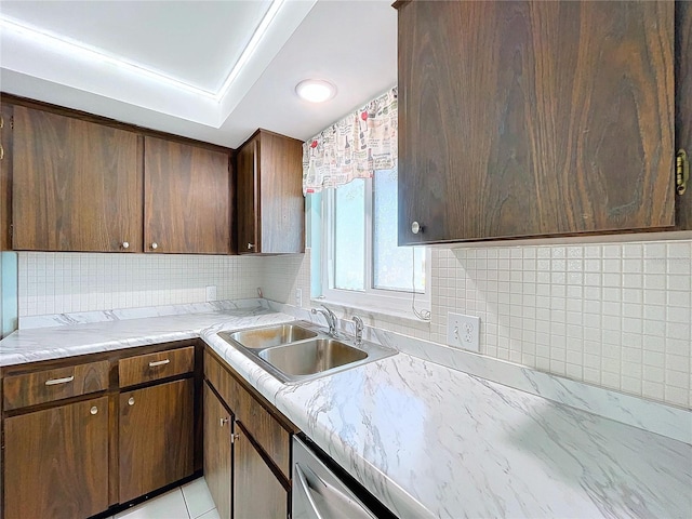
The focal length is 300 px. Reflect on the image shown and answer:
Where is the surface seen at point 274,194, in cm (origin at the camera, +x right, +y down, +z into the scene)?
(-45, -41, 188)

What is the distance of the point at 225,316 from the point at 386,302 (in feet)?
3.99

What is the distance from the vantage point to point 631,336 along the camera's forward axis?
75cm

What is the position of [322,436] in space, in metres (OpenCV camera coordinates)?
(-0.06, 0.42, 0.71)

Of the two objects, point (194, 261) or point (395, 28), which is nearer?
point (395, 28)

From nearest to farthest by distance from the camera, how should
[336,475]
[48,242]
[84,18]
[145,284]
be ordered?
[336,475], [84,18], [48,242], [145,284]

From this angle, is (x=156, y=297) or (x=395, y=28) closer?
(x=395, y=28)

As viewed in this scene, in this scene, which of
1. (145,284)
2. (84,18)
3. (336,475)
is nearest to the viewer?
(336,475)

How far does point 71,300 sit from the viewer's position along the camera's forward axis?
5.99ft

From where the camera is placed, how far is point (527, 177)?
1.97 feet

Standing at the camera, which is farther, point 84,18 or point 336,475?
point 84,18

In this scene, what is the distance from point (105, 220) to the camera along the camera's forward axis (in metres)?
1.68

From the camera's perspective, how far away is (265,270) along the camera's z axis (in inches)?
100

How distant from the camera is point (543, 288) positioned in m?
0.90

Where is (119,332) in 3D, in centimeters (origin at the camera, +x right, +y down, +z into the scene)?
(-124, 40, 163)

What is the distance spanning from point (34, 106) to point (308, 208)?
1.46 metres

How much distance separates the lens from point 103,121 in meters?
1.66

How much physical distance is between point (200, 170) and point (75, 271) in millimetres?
986

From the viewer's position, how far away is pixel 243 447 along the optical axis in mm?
1149

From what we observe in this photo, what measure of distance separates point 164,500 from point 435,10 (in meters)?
2.42

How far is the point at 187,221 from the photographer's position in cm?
195

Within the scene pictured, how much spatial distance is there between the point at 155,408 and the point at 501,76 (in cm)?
201

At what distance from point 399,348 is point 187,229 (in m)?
1.54
